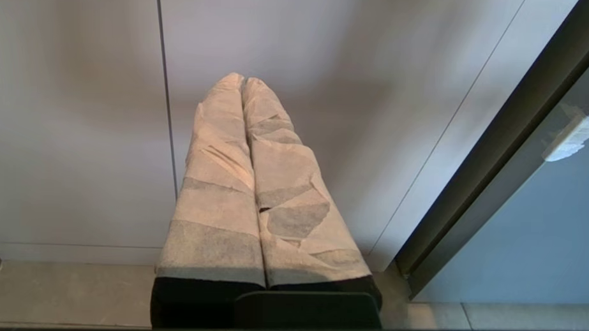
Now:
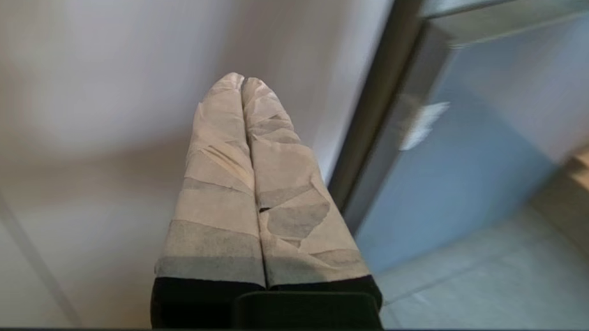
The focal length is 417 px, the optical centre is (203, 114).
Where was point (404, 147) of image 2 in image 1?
[550, 158]
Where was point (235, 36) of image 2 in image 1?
[410, 2]
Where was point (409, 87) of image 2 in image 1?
[573, 96]
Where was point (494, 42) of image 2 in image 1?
out of view
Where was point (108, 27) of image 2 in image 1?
out of view
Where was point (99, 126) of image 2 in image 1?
[271, 56]
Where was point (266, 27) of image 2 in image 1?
[441, 1]
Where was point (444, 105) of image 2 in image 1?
out of view
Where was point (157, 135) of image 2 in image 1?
[312, 79]
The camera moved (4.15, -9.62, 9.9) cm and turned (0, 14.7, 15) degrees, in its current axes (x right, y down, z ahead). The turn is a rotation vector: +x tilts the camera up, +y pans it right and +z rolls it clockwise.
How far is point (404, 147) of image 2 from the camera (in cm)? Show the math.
Same point in image 1: (550, 158)
Lens distortion: too large to triangulate
Estimated depth: about 59.8 cm
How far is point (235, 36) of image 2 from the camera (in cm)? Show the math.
Same point in image 1: (410, 2)
Lens distortion: small
Without the rotation = (410, 2) rotated by (0, -14.7, -15) degrees = (258, -22)
Parallax in y = -22 - 36 = -58 px
Pixels from centre = -22 - 114 = -136 px
Depth = (focal length * move down - pixels from centre * move ahead) / parallax = (417 * (-9.62) - (-136) * 9.9) / (-58) = (-4011.54 - (-1346.4)) / (-58) = -2665.14 / (-58) = 46.0 cm
